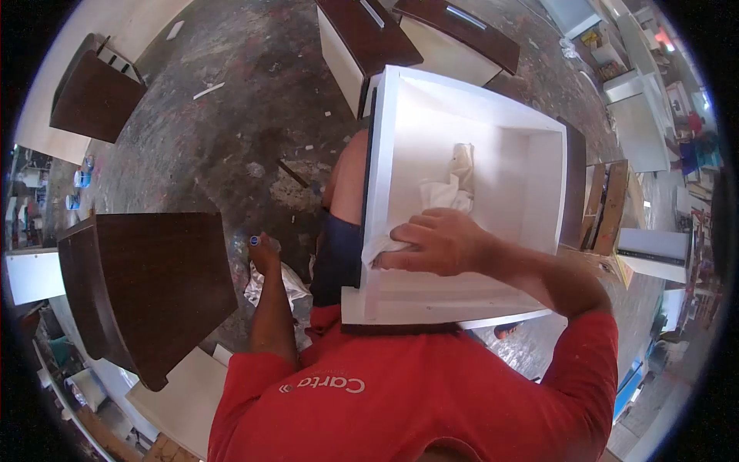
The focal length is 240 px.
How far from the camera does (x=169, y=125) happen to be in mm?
807

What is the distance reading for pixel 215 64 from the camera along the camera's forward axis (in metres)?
0.814

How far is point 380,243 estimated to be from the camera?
0.294 m

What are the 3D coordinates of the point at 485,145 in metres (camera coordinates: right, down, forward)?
(0.226, -0.153, 0.396)

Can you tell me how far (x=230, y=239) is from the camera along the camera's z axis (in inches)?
33.52

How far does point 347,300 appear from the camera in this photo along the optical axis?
367mm

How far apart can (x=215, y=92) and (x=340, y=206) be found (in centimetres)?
97.1

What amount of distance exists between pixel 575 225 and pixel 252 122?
53.71 inches

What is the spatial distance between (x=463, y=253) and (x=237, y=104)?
1.057 metres

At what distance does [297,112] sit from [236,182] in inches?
15.03

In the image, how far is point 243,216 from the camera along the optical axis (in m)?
0.862

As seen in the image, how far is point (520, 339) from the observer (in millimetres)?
983

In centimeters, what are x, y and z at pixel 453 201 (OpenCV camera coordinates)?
(12.9, -3.5, 33.9)

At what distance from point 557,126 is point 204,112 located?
1278mm

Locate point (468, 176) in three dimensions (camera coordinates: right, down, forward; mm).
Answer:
(182, -87, 392)

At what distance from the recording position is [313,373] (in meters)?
0.227

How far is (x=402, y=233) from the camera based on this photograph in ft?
0.950
